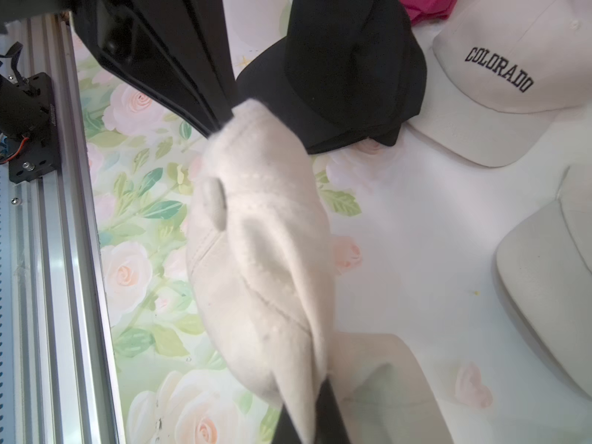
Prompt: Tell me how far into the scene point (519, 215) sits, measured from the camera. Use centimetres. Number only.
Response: 27.7

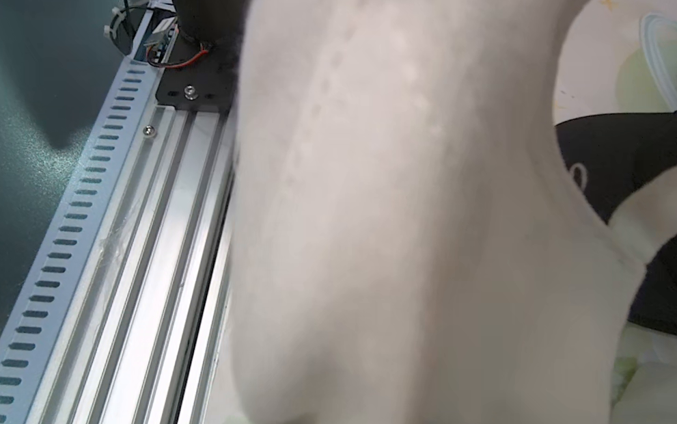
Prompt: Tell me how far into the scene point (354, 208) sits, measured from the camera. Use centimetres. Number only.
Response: 7.0

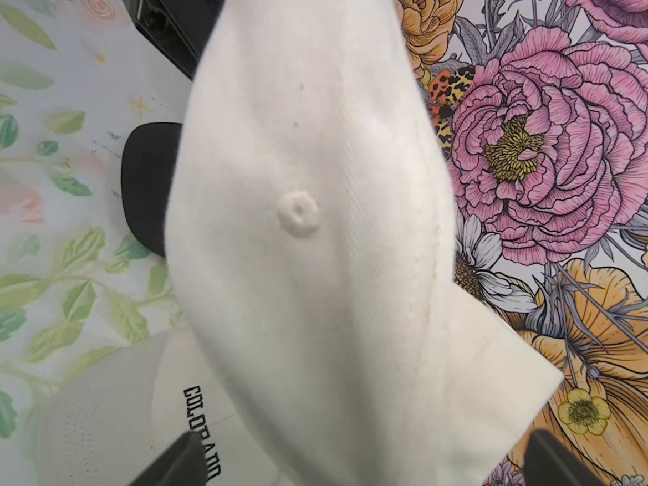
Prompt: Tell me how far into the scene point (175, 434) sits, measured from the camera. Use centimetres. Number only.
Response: 38.0

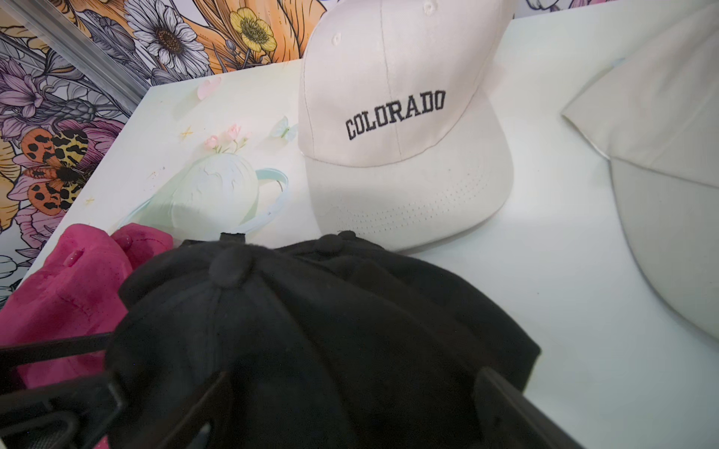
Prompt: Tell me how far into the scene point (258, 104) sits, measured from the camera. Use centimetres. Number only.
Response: 35.8

